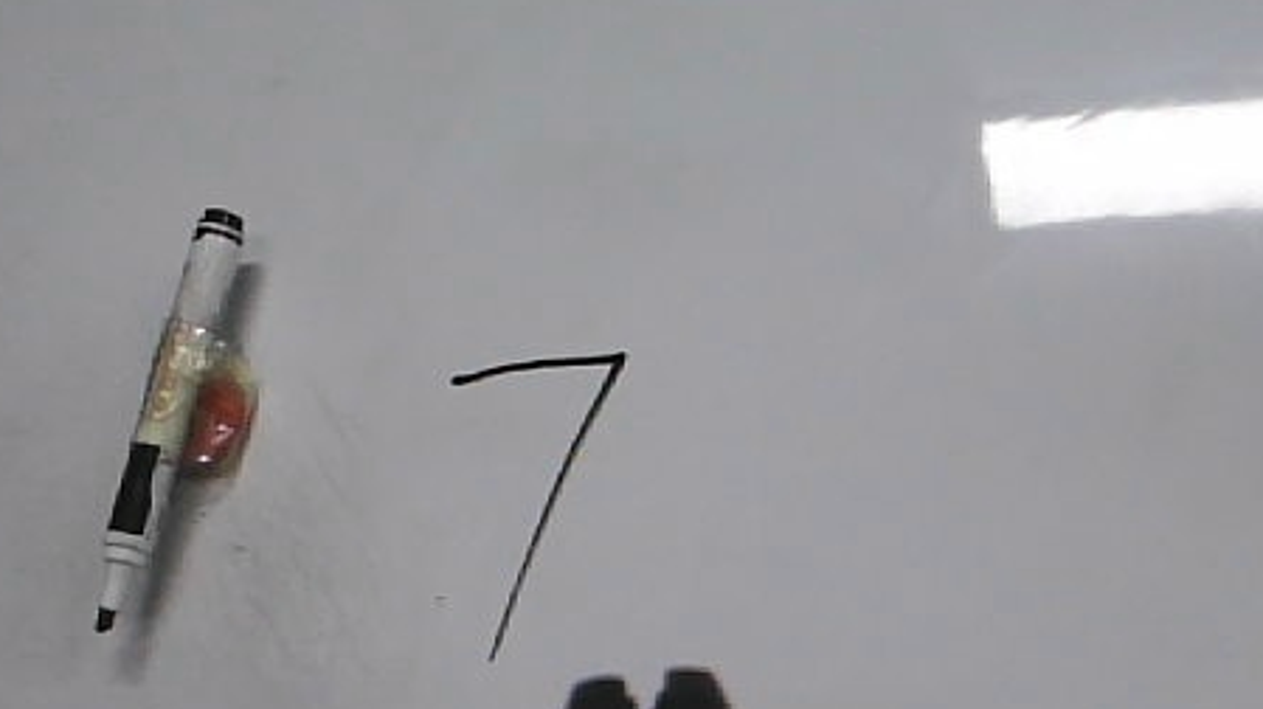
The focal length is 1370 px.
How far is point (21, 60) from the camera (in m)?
0.553
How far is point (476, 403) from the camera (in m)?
0.413
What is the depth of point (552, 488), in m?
0.392
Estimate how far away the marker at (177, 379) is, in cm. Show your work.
True span ~ 13.6 cm
Edge pixels: (99, 631), (229, 212)
Span in pixels = sqrt((229 - 99)**2 + (631 - 212)**2) = 439 px
Distance = focal length * true span / span in pixels = 1370 * 13.6 / 439 = 42.4 cm
